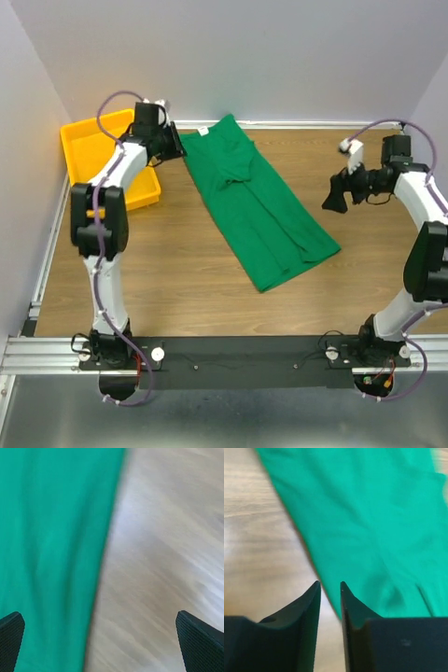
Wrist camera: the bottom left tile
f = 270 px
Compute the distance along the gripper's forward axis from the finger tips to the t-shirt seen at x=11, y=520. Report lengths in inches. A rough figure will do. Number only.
6
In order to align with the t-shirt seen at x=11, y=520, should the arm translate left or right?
left
